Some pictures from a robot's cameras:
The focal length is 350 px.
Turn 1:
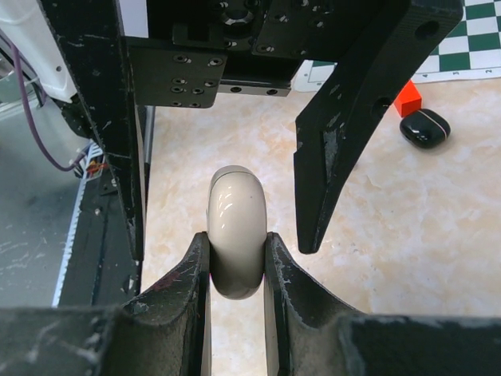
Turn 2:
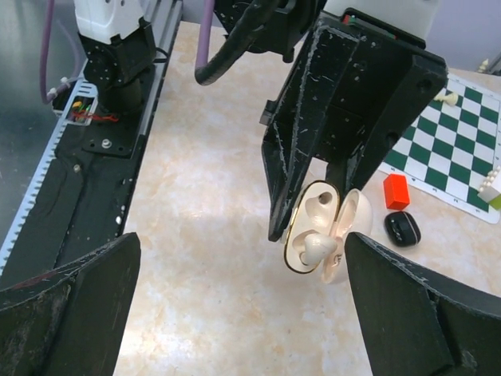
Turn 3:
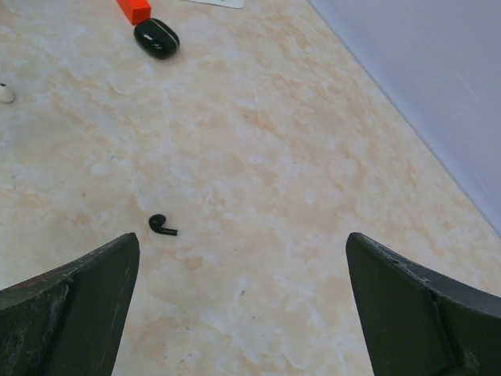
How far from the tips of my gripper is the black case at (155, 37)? 36.1cm
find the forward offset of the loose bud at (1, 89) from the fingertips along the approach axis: 21.1cm
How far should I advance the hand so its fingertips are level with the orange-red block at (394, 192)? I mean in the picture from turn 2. 25.3cm
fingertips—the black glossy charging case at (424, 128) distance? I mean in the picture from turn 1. 34.2cm
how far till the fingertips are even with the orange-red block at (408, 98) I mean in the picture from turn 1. 28.9cm
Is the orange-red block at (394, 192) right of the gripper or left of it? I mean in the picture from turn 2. right
